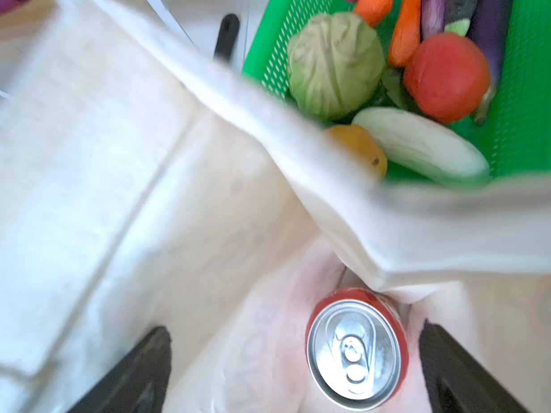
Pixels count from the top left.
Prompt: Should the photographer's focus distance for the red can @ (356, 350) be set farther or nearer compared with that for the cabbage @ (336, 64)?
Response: nearer

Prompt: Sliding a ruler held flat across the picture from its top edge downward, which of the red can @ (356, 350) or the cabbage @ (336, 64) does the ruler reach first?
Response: the cabbage

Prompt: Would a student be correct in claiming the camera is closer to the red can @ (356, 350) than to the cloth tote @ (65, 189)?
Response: no

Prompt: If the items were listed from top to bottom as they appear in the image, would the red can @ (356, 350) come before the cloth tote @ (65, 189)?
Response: no

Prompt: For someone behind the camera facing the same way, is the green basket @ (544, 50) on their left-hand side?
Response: no

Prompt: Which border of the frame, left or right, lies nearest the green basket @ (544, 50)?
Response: right

